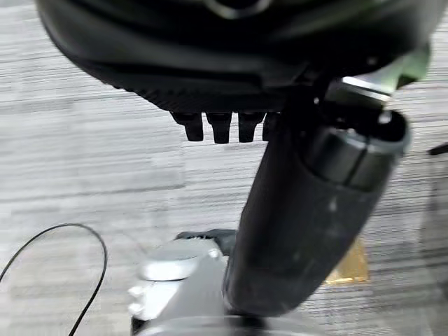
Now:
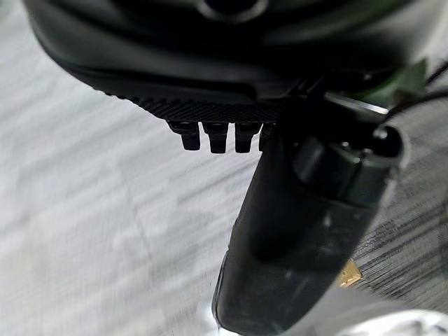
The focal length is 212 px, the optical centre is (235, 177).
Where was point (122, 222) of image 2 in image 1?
[167, 151]
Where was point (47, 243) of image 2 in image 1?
[91, 144]
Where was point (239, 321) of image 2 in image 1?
on the gripper
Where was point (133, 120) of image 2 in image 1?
hidden
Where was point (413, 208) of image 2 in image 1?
[435, 235]
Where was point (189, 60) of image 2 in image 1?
on the gripper
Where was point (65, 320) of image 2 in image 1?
[90, 219]
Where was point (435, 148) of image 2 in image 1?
out of view
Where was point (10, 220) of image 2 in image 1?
[57, 109]
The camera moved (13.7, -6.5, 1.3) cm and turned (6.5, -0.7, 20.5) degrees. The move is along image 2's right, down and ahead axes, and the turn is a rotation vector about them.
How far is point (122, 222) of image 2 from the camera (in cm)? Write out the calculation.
In image 1: (167, 151)
Lens distortion: small
Corrected for the turn = (167, 151) rotated by (-6.5, 0.7, -20.5) degrees = (169, 200)
Disparity in x = 169 - 122 = 47 px
Pixels from centre = 169 - 235 = -66 px
Depth = (focal length * move right - pixels from centre * move ahead) / disparity = (212 * 13.7 - (-66) * 1.3) / 47 = (2904.4 - (-85.8)) / 47 = 2990.2 / 47 = 63.6 cm
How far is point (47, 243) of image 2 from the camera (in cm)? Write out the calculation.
In image 1: (91, 144)
Lens distortion: small
Corrected for the turn = (91, 144) rotated by (-6.5, 0.7, -20.5) degrees = (96, 220)
Disparity in x = 96 - 47 = 49 px
Pixels from centre = 96 - 235 = -139 px
Depth = (focal length * move right - pixels from centre * move ahead) / disparity = (212 * 13.7 - (-139) * 1.3) / 49 = (2904.4 - (-180.7)) / 49 = 3085.1 / 49 = 63.0 cm
